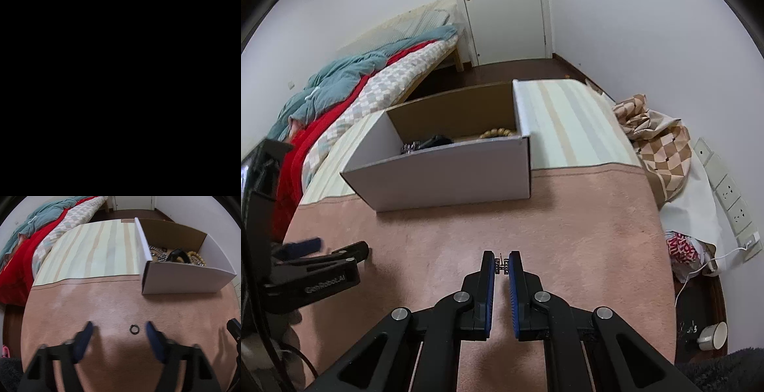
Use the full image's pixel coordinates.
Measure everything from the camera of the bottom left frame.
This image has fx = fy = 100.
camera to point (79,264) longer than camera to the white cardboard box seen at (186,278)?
Yes

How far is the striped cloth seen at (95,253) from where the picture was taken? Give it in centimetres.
20.0

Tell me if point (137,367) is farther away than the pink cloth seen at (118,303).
No

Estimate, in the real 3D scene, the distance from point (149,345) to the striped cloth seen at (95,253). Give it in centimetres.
20.8

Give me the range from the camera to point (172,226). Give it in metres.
0.137

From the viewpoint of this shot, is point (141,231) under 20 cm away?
Yes

